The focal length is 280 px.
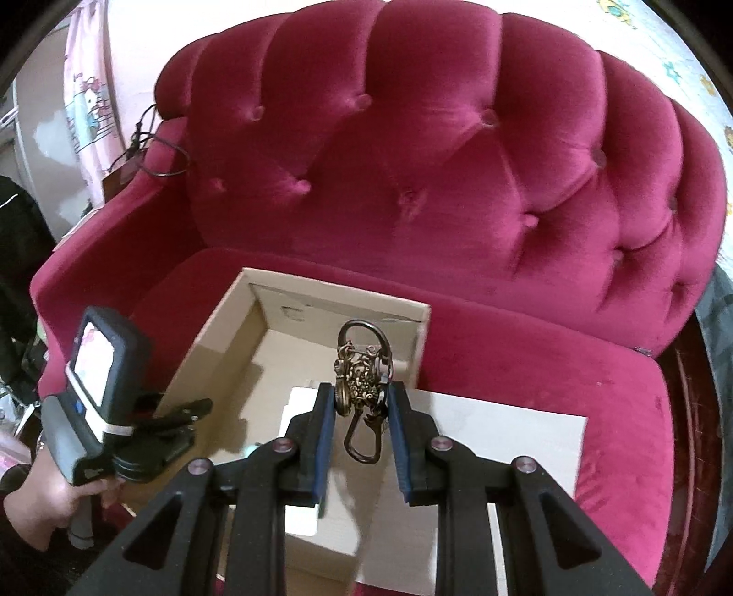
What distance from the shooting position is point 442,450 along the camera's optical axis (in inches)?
2.92

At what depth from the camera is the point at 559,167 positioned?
0.889 ft

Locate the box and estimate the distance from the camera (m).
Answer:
[229, 312], 0.293 m

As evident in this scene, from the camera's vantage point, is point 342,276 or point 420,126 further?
point 342,276

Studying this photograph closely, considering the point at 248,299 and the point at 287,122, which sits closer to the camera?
the point at 248,299

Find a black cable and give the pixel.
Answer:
[156,138]

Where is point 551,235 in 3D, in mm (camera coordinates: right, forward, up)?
(277, 333, 120)

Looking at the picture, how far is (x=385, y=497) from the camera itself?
26.0 cm

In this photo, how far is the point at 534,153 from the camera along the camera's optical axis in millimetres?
279

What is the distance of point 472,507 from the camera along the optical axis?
0.05 meters

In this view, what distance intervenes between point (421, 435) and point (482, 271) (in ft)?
1.23

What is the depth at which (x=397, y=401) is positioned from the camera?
0.342 feet

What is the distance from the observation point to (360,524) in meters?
0.24

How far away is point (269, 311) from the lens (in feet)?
1.18

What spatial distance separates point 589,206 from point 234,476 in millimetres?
462

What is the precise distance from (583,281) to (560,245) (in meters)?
0.08

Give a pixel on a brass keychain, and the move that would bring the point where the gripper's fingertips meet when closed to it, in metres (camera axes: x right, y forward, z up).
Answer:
(362,376), offset (-0.001, -0.006, 0.010)

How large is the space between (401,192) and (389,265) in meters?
0.12

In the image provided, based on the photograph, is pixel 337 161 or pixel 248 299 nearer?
pixel 248 299

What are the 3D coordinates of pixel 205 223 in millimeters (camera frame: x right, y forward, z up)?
(-343, 526, 207)
